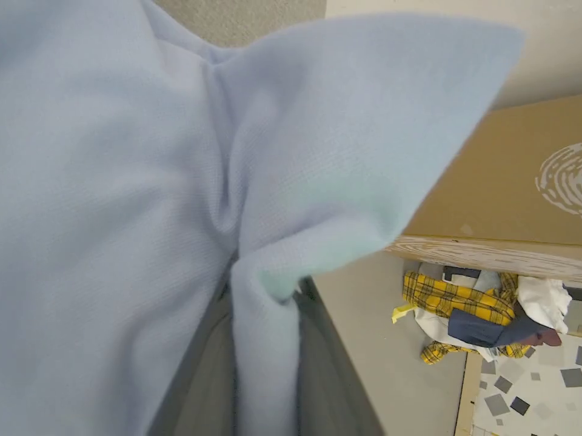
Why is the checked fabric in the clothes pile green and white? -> The checked fabric is actually yellow with dark lines, not green and white.
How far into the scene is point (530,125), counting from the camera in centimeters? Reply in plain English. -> 46.2 cm or so.
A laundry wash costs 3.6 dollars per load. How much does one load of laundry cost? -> One load costs 3.6 dollars.
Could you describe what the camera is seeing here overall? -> A pale blue cloth fills much of the view, hanging close to the camera and partly covering the dark gripper. Behind it are a grey floor, a tan box-like object with a pattern of pale curved lines, and a small pile of mixed clothes. A patch of speckled, terrazzo-like surface shows in the lower right corner.
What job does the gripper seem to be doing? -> It seems to be picking up or moving a piece of light-coloured fabric.
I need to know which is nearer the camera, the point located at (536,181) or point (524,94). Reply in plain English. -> The point located at (536,181), I think.
